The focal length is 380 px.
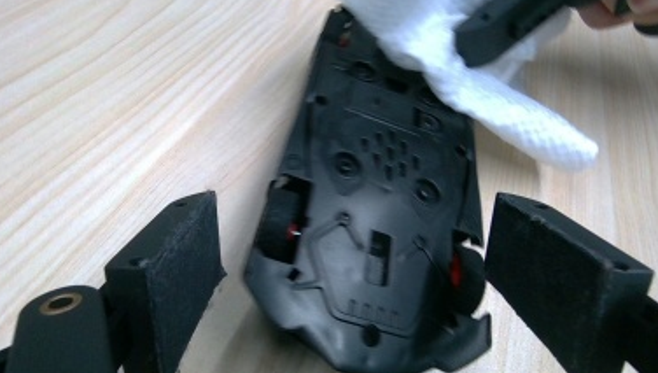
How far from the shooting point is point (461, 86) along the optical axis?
0.478ft

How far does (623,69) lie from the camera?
9.88 inches

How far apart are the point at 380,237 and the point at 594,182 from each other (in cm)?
14.2

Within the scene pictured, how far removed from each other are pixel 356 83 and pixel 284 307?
0.079 meters

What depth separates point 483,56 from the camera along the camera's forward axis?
0.490 feet

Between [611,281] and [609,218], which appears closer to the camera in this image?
[611,281]

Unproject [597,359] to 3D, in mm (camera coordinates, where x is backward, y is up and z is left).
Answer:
(-64, -29, -45)

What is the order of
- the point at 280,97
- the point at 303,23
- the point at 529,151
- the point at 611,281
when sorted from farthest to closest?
the point at 303,23 > the point at 280,97 > the point at 529,151 > the point at 611,281

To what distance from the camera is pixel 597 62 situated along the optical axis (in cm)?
25.1

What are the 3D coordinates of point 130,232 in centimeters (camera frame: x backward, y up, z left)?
(-12.9, -1.6, 6.9)

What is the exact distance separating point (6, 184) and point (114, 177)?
1.40 inches

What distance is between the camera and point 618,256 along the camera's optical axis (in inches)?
2.55

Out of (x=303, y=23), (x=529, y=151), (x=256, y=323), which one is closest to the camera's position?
(x=256, y=323)

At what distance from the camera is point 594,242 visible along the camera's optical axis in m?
0.068

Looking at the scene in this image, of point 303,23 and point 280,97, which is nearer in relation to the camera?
point 280,97

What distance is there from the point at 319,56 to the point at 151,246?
9.2 centimetres

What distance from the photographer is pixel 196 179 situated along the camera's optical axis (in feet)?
0.480

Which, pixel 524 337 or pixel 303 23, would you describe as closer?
pixel 524 337

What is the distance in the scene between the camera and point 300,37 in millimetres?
212

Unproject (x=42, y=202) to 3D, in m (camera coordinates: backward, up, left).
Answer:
(-0.130, -0.006, 0.101)

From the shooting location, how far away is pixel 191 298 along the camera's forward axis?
76 millimetres

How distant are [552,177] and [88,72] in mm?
220

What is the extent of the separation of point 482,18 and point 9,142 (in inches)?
7.28
